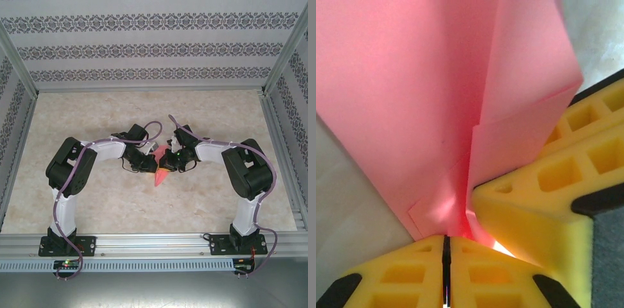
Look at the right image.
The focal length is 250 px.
> Judge whether the surface at <538, 242> lies more than 3 cm away from the camera.
Yes
> the depth at the paper plane at pixel <404, 96>? Measure in centimetres. Reply in plain English.
Estimated at 6.9 cm.
> Measured from the camera, is the surface at <363, 144> farther than the surface at <470, 102>?
No
> Estimate how far from the lens the surface at <359, 138> is. Measure in centimetres. Reply in plain English.
Around 6.3 cm.
> Along the viewing direction, how far away is the surface at <418, 271>? Measure in centimetres. Reply in plain English.
7.0 cm from the camera.
> I want to know how far the surface at <470, 102> is from the paper plane at pixel <404, 96>. Measure in centimetres. Reply in plain English.
~2.4 cm
